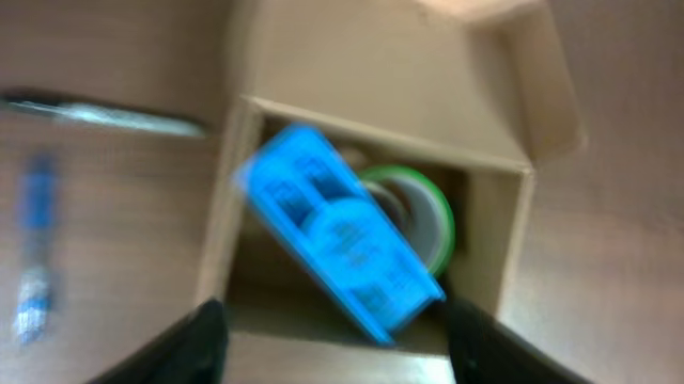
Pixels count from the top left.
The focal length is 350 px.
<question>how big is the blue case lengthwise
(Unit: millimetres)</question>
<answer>149</answer>
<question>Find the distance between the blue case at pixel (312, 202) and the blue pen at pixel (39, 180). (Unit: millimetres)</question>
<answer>216</answer>
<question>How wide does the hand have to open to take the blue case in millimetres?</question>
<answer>56</answer>
